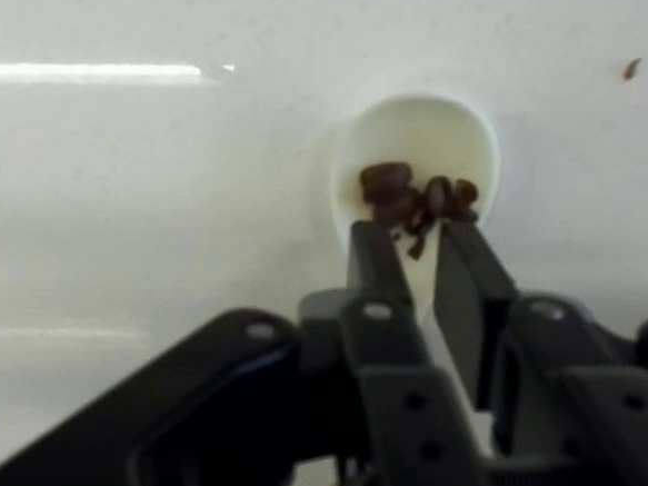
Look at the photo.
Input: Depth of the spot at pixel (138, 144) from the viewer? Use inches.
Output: Approximately 7.3 inches.
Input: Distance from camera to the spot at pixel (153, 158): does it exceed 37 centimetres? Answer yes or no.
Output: no
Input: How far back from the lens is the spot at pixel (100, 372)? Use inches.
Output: Around 8.2 inches.
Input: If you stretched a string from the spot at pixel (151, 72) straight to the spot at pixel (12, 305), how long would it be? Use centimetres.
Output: My estimate is 7.1 centimetres.
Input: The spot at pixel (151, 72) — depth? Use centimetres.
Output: I'd estimate 18.0 centimetres.
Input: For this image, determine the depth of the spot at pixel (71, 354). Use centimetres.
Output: Around 20.7 centimetres.
